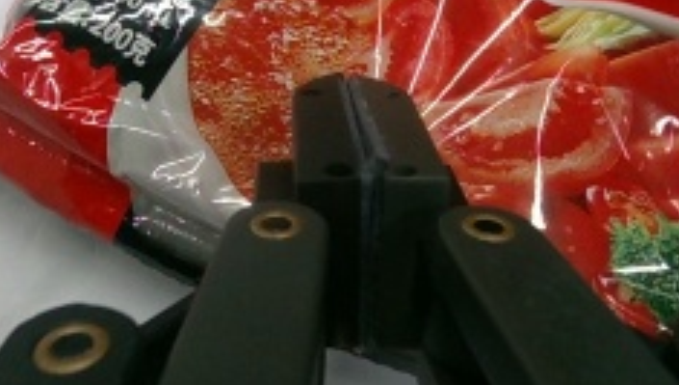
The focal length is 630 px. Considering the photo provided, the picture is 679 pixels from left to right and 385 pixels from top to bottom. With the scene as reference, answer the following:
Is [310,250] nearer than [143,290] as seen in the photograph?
Yes

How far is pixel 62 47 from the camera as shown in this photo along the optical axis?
0.103 m

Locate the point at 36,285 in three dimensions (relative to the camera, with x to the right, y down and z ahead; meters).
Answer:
(-0.056, 0.017, 0.112)

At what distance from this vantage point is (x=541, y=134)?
102 mm

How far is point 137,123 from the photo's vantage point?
0.335 feet

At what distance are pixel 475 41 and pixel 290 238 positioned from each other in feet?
0.201

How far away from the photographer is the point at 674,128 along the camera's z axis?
113 mm

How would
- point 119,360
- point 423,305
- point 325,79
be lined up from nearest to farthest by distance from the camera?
point 119,360, point 423,305, point 325,79

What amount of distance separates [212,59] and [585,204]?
0.209 ft

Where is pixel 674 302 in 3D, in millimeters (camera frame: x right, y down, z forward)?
(49, 16, 97)

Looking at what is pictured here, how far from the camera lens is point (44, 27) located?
0.341 ft

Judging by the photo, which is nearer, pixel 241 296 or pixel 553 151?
pixel 241 296

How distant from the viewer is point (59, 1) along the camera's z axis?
10.7cm

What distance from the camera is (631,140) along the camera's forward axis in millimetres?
110

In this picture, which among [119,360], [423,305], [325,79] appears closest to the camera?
[119,360]

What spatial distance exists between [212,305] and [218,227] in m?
0.036

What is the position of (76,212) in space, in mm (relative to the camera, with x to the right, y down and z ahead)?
(-46, 3, 106)

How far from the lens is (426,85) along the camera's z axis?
0.105 m

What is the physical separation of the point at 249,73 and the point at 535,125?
0.155 ft

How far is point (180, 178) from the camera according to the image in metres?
0.095

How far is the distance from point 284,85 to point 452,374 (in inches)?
2.05

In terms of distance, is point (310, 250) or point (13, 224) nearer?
point (310, 250)

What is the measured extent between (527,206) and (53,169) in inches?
3.08
